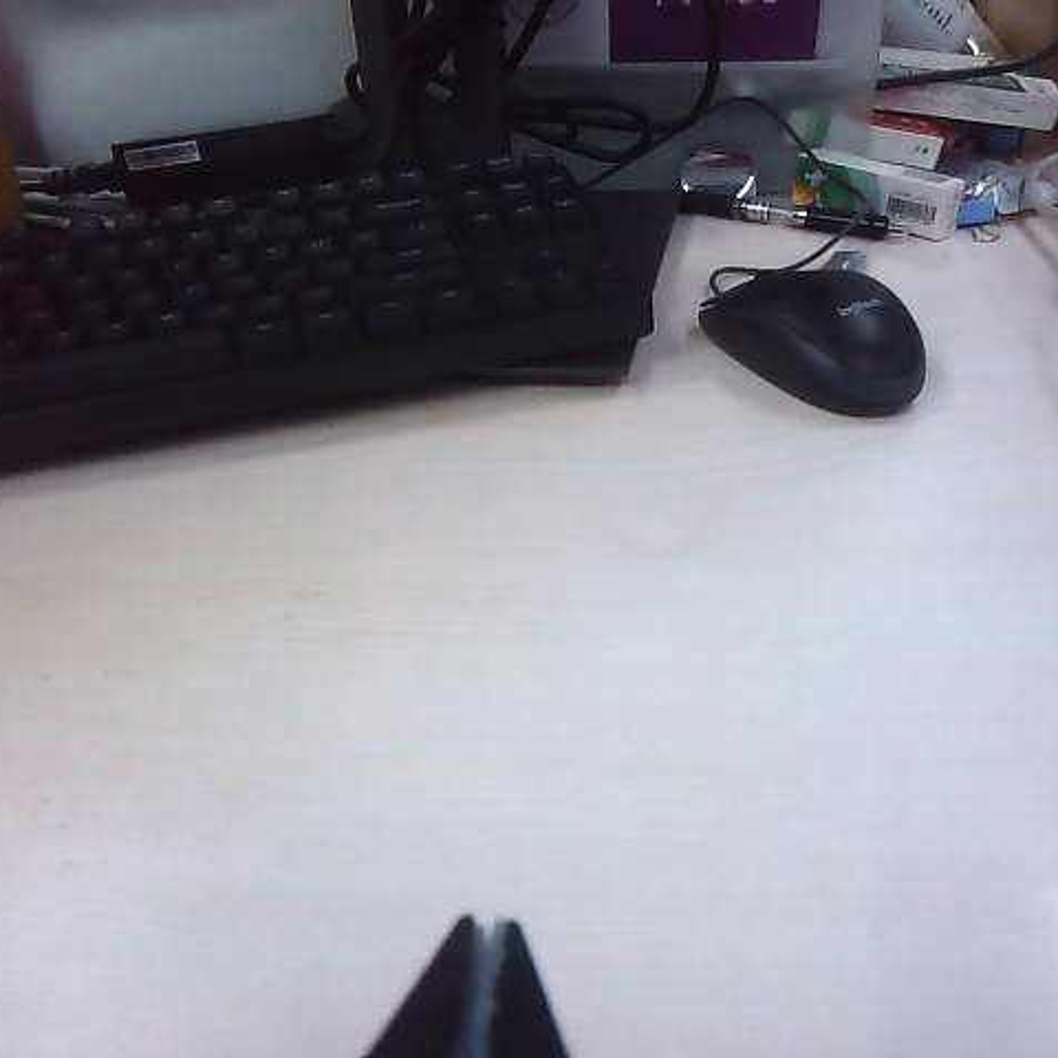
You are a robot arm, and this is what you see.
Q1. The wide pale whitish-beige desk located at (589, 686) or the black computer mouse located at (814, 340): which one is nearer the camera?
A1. The wide pale whitish-beige desk.

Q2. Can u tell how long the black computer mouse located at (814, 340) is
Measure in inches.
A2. 3.5 inches.

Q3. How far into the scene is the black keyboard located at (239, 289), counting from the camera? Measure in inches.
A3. 15.9 inches.

